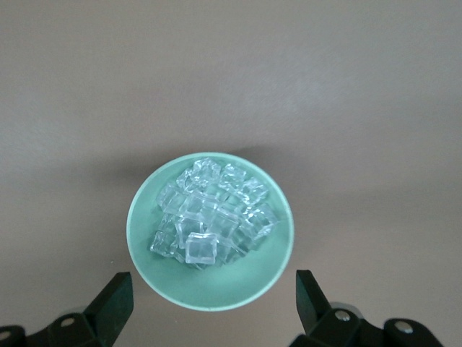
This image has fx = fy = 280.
How far should the jaws open to grab the ice near (201, 245), in centimetres? Spell it out.
Answer:
Three centimetres
Estimate how far from the lens the ice near (201, 245) is. Use centimetres. Spell it out.
Answer:
Twenty-five centimetres
How far does the camera sit from the pale green bowl, in centimetres? Spell it out.
Answer:
Twenty-five centimetres
